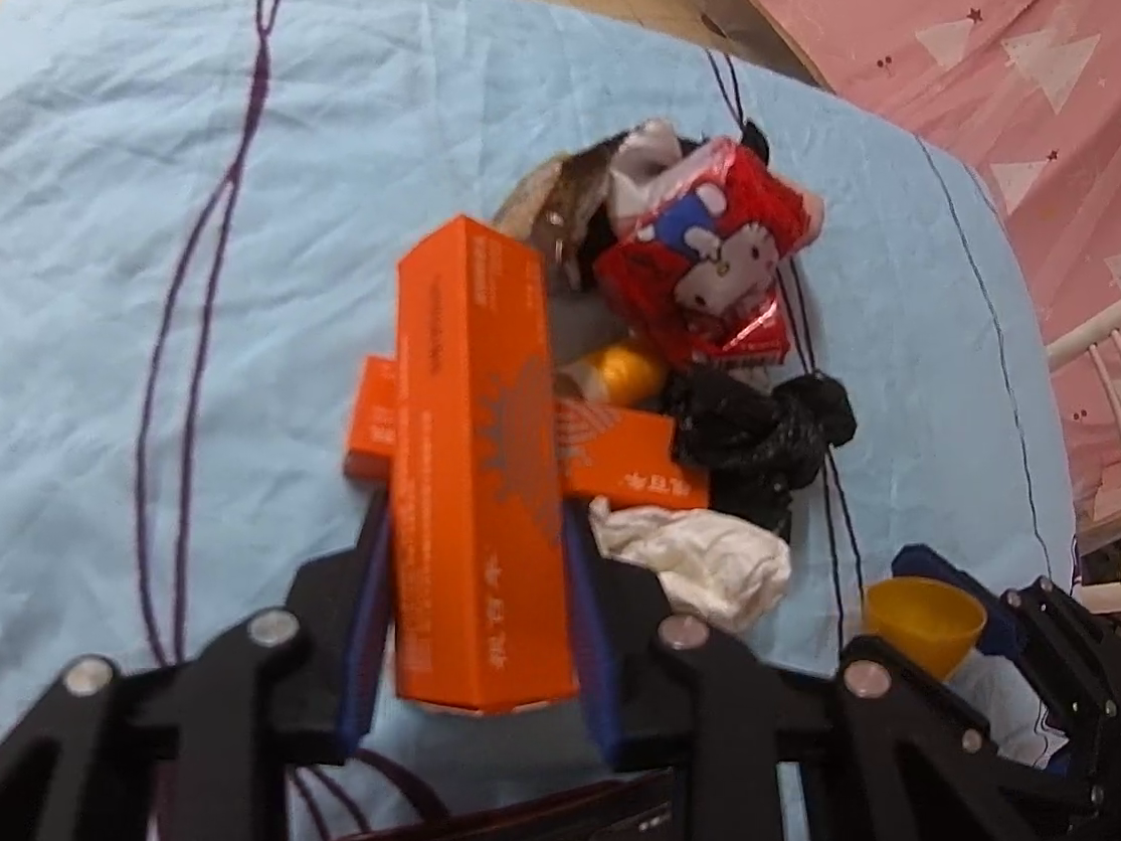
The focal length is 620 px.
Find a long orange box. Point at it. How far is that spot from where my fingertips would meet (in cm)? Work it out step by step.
Where the fingertips would meet: at (475, 531), depth ≈ 13.1 cm
Long orange box: at (480, 617), depth ≈ 9.3 cm
Forward = object depth - fingertip depth = 9.3 - 13.1 = -3.8 cm
Right of the fingertips ≈ 0.1 cm
Down from the fingertips ≈ 0.4 cm
Total distance = √(forward² + right² + down²) = √((-3.8)² + 0.1² + 0.4²) = 3.8 cm
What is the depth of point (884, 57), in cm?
104.6
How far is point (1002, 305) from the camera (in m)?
0.260
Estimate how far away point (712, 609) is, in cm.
13.2
